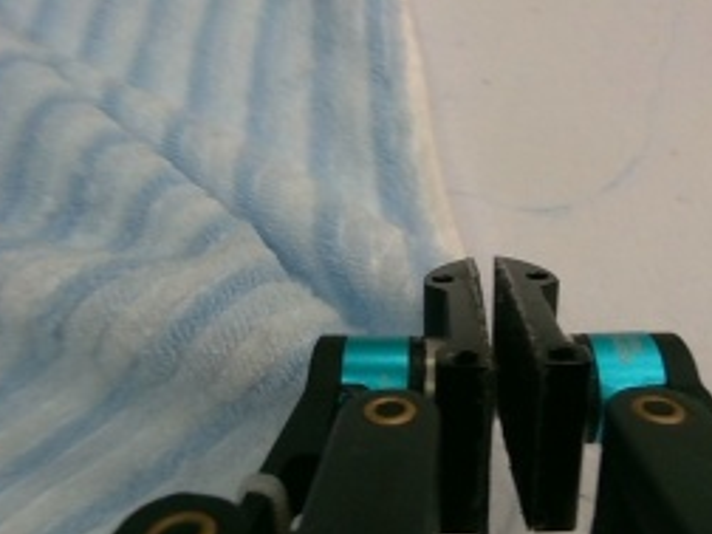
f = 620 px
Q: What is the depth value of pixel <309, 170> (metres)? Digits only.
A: 0.165
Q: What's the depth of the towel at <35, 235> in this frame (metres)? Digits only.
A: 0.153
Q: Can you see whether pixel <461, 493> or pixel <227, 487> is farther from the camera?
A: pixel <227, 487>
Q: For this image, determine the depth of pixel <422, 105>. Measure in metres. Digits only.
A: 0.174
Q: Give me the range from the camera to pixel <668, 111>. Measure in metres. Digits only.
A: 0.170
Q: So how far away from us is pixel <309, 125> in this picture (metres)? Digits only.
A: 0.176
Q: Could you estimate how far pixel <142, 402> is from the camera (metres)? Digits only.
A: 0.118
